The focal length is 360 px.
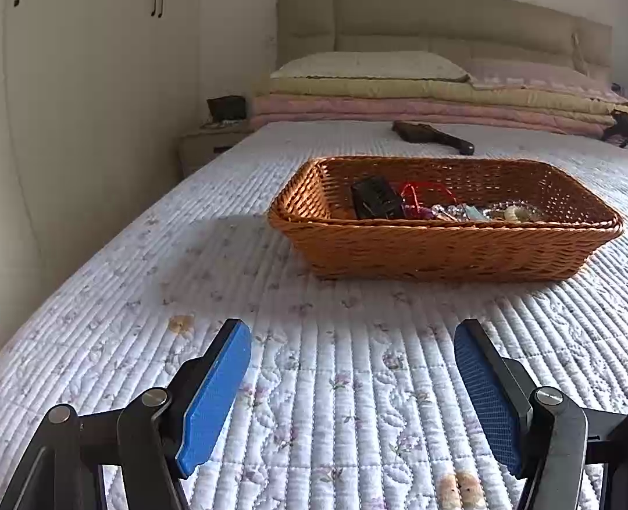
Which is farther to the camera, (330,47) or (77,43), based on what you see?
(330,47)

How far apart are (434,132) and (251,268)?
2.167ft

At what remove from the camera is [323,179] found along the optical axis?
39.4cm

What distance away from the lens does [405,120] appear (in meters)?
1.09

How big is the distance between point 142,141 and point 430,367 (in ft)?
5.05

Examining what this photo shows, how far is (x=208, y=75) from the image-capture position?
1.80 meters

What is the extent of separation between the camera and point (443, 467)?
0.454 ft

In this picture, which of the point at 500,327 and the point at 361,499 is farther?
the point at 500,327

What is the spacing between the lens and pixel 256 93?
1.17 m

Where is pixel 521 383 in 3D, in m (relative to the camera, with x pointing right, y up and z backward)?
(0.051, -0.034, -0.075)

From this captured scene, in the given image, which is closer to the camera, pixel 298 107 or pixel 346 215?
pixel 346 215

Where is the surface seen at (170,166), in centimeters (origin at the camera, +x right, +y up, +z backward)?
(-71.6, 42.1, -163.0)

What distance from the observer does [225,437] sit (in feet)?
0.54

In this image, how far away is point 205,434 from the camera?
78mm

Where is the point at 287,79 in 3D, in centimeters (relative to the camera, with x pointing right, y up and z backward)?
(-10.1, 59.0, -111.5)

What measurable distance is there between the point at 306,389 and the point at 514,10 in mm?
2004

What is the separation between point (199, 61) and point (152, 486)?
84.25 inches

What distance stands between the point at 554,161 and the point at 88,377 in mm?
839

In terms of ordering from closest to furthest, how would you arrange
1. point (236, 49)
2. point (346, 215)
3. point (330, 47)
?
point (346, 215) < point (330, 47) < point (236, 49)

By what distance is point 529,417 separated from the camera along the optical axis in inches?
2.53

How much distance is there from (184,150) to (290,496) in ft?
5.84

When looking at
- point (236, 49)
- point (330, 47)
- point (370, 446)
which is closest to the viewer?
point (370, 446)

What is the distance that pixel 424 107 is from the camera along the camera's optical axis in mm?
1081
